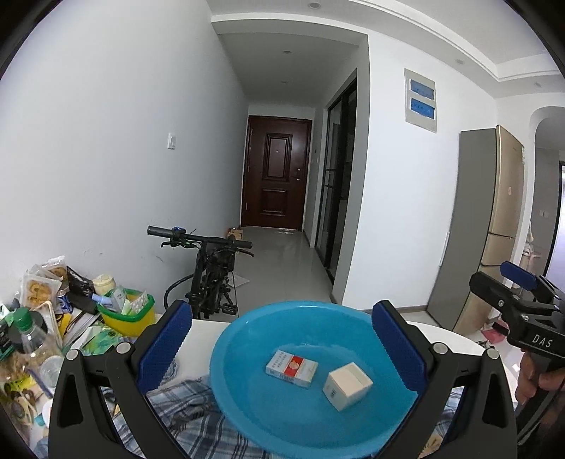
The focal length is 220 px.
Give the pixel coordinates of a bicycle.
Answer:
(208, 272)

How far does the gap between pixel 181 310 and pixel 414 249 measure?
73.36 inches

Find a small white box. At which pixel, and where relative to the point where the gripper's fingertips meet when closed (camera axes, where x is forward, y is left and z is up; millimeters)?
(348, 385), offset (147, -106, -201)

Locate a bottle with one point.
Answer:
(34, 339)

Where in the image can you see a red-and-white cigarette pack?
(292, 367)

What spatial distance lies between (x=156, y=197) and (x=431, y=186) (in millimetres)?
1927

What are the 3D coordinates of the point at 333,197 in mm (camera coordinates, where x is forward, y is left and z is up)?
(2510, -614, 490)

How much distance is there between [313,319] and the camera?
442mm

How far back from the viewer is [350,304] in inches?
67.52

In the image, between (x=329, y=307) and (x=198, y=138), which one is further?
(x=198, y=138)

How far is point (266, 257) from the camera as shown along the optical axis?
9.367ft

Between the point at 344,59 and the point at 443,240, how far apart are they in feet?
6.622

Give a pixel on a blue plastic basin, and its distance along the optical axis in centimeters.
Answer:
(247, 339), 36.9 centimeters

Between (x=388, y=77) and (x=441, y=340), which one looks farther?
(x=388, y=77)

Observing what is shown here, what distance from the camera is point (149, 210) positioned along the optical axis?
3.168 ft

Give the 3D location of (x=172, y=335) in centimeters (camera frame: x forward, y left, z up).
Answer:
(8.3, 5.0, -4.4)

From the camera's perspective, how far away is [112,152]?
1.953 ft

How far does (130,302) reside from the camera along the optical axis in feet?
1.186

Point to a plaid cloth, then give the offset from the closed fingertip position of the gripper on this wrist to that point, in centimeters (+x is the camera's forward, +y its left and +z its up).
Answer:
(184, 413), offset (9.4, 14.9, -23.2)

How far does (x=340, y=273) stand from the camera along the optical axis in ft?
5.943

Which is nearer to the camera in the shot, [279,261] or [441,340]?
[441,340]

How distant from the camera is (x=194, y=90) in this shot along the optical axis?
1.198m

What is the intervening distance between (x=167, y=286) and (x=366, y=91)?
1962mm
